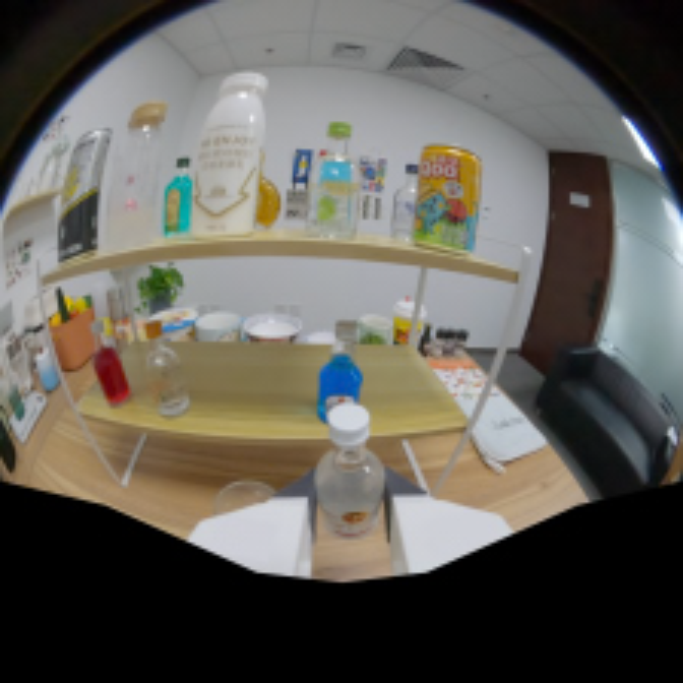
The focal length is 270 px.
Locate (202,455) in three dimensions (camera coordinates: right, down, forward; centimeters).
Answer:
(-22.5, 18.3, 36.3)

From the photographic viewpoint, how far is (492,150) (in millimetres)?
1636

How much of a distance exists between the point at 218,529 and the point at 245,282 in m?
2.077

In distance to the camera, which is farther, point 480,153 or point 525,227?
point 525,227

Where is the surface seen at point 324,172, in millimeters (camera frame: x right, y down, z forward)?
(-12, -120, 159)

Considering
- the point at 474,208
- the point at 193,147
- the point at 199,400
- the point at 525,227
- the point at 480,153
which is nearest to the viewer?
the point at 474,208

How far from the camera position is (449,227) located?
7.02 inches

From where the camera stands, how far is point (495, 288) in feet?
7.432

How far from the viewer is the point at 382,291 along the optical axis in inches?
84.02

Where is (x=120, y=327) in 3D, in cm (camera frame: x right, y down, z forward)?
(-61.3, -4.3, 54.3)

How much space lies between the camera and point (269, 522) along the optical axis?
0.237 feet

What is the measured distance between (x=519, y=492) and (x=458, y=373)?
39.7 centimetres

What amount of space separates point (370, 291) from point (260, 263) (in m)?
0.895

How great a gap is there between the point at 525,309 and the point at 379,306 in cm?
175.0

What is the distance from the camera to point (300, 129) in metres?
1.454

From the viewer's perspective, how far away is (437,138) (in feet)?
5.176

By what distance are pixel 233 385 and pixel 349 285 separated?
1.864 m

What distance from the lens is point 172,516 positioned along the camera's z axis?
0.246 m

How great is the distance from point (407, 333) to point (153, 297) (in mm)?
1271

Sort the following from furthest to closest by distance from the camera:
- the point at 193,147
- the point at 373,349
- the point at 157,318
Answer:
1. the point at 193,147
2. the point at 157,318
3. the point at 373,349

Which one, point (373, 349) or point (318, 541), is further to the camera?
point (373, 349)

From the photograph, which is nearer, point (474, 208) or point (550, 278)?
point (474, 208)

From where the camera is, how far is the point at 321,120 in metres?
1.437
